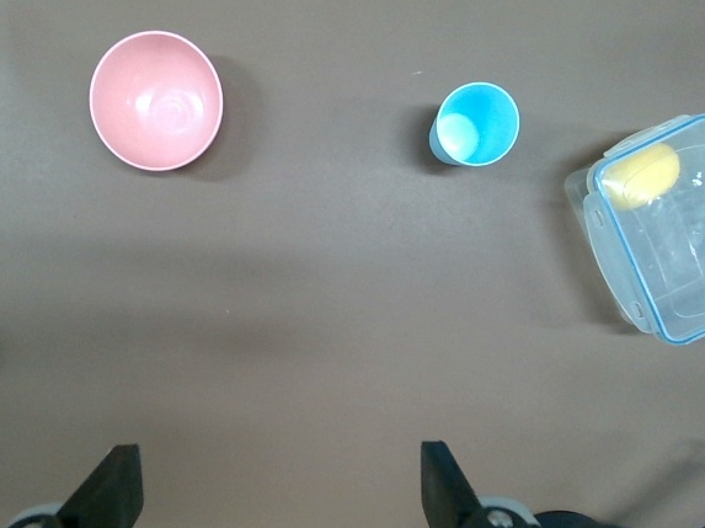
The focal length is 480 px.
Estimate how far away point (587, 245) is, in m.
0.53
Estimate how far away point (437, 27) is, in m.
0.50
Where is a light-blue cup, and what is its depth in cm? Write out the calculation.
Position in the image: (474, 132)
Edge pixels: (474, 83), (474, 165)
Size in pixels = 165 − 83 = 82 px
Actual size ≈ 8.3 cm
Distance = focal length × actual size ÷ size in pixels = 480 × 8.3 ÷ 82 = 48.6 cm
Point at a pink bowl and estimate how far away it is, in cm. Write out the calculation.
Position in the image: (156, 97)
Edge pixels: (156, 31), (156, 170)
Size in pixels = 170 − 31 = 139 px
Actual size ≈ 13.4 cm
Distance = focal length × actual size ÷ size in pixels = 480 × 13.4 ÷ 139 = 46.3 cm
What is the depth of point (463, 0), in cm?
50.0
